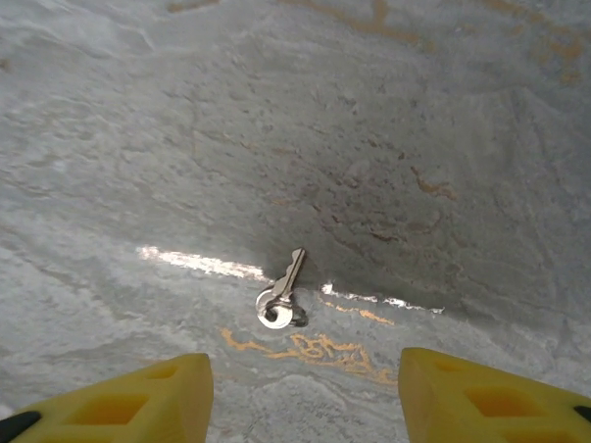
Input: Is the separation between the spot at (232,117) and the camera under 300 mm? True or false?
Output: true
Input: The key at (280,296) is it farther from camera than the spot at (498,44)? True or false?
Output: true
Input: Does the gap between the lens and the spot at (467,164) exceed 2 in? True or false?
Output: true
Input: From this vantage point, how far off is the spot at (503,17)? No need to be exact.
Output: Looks like 10 cm.
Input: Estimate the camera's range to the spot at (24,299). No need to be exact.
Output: Its depth is about 16 cm.
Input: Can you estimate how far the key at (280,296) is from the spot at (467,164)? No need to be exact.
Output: Best guess: 7 cm.
